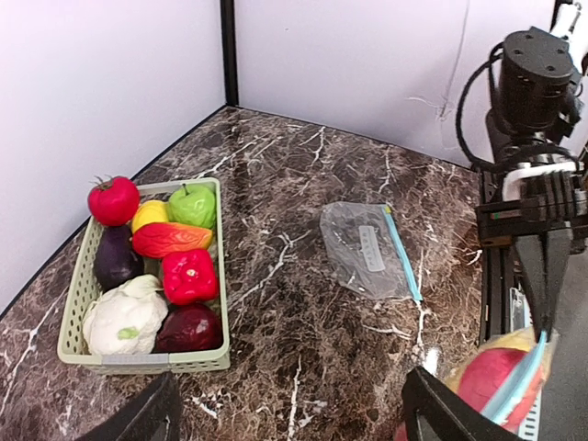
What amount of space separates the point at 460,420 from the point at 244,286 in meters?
0.410

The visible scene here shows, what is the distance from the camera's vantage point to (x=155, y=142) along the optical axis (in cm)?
69.4

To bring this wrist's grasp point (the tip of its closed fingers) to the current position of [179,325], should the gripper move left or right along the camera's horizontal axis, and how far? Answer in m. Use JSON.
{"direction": "left", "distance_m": 0.121}

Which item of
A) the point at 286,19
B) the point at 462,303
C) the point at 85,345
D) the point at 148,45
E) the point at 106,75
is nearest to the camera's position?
the point at 85,345

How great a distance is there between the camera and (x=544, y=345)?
15.3cm

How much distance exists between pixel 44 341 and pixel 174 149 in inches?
19.81

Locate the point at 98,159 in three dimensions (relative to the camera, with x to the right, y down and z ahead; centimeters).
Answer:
(-37.7, -12.6, 54.9)

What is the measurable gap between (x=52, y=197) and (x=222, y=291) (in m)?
0.395

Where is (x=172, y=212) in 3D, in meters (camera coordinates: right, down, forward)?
(-0.165, -0.013, 0.435)

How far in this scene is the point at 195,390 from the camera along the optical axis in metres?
0.340

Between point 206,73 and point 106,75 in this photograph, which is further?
point 206,73

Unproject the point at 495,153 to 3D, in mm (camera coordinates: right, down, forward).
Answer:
(183, -60, 230)

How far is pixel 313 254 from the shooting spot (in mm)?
496

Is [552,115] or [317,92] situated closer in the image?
[552,115]

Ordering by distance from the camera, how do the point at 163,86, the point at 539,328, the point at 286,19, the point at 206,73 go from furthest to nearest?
the point at 206,73 > the point at 286,19 > the point at 163,86 > the point at 539,328

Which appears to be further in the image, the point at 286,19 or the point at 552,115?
the point at 286,19

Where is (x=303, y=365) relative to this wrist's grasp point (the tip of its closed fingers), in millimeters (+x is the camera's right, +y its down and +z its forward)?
(19, 126, 277)

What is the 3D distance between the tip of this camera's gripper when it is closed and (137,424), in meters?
0.050

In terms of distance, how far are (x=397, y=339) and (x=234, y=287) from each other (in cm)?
24.3

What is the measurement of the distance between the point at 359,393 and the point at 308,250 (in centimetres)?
23.6

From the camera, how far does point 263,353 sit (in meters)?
0.380

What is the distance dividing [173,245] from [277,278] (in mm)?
160

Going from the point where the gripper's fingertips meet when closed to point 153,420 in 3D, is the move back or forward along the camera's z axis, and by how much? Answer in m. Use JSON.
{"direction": "back", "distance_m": 0.022}

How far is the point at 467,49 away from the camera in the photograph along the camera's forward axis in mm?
558

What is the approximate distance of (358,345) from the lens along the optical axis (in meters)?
0.387

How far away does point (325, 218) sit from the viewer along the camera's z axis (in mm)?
550

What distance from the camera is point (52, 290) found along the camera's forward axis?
0.419 meters
